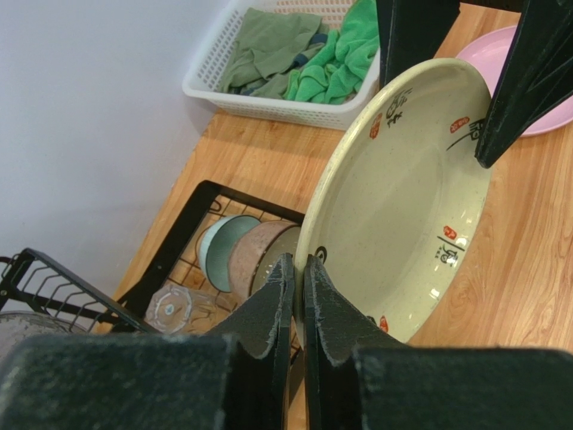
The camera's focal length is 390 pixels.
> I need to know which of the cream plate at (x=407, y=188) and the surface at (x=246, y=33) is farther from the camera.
the surface at (x=246, y=33)
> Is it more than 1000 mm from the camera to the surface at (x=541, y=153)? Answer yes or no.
no
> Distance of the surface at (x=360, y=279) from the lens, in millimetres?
roughly 184 mm
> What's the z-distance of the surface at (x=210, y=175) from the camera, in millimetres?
roughly 720 mm
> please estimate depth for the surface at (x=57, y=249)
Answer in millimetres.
roughly 588 mm
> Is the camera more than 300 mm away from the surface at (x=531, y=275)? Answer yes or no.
yes
